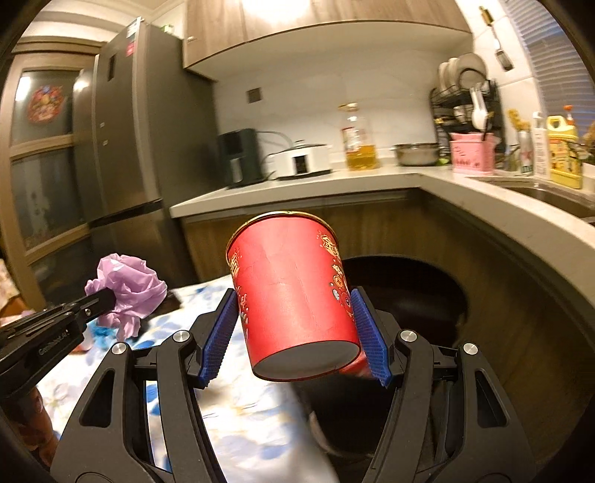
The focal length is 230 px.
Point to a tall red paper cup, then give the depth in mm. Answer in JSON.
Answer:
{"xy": [292, 294], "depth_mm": 99}

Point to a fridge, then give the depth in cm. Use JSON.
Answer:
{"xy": [149, 130], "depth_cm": 73.2}

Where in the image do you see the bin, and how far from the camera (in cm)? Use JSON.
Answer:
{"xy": [409, 282], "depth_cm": 31.2}

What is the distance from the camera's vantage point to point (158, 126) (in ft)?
2.562

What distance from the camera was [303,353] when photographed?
3.44 inches

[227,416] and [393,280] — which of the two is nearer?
[227,416]

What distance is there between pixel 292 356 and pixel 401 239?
0.776m

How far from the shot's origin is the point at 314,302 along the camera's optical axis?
0.316ft

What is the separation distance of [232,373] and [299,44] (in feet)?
4.436

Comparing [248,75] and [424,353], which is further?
[248,75]

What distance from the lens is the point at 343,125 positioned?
98.8cm

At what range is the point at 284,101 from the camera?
45.99 inches

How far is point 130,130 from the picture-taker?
0.669 meters

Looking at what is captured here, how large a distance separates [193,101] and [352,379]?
53.78 inches

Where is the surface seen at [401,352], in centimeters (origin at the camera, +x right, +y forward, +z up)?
(3.8, 6.7, -4.2)

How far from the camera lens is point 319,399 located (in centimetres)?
19.3

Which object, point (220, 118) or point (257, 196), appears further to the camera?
point (220, 118)

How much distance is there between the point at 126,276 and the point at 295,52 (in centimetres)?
136.9

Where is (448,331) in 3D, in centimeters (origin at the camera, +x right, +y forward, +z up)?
(19.9, 22.3, -12.3)

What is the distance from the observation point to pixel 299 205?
0.791 metres
